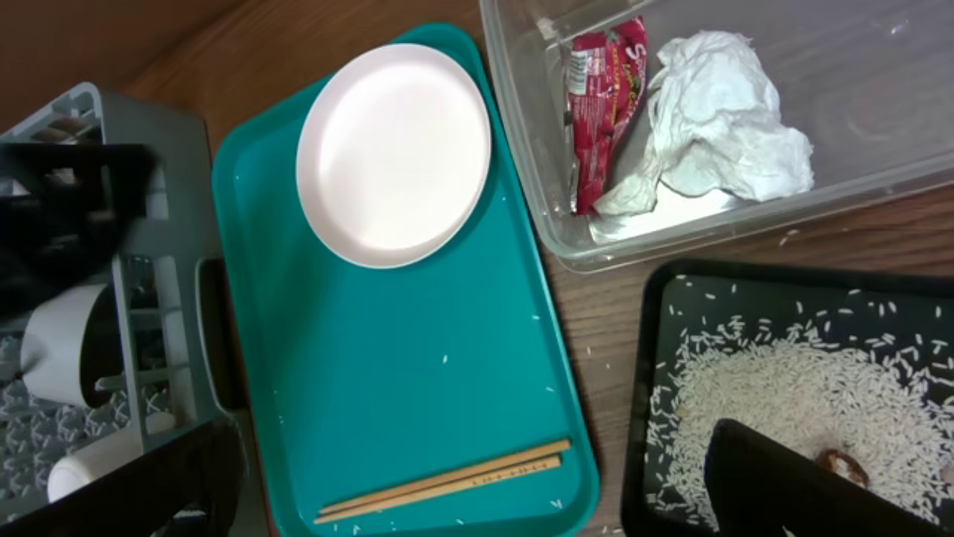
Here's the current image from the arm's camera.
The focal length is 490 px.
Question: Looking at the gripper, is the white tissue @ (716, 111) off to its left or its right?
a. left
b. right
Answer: b

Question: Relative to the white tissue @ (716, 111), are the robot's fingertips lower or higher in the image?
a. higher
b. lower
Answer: b

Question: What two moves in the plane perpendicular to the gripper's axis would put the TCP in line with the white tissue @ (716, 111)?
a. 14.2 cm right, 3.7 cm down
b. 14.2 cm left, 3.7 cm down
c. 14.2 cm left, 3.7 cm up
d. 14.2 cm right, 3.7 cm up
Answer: d

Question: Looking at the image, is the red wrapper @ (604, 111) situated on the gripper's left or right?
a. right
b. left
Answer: a

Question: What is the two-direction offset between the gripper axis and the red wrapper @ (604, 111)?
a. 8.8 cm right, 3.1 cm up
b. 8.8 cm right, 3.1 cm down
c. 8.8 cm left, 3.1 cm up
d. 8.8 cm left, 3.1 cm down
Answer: a

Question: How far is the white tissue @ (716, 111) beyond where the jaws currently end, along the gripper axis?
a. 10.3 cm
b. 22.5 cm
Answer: b

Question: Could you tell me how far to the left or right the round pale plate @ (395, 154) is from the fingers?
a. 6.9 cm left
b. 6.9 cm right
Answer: a

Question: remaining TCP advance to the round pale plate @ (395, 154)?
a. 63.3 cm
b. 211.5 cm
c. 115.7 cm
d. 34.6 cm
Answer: d

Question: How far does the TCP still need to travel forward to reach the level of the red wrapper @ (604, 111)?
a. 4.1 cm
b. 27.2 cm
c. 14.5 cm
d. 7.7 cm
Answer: b

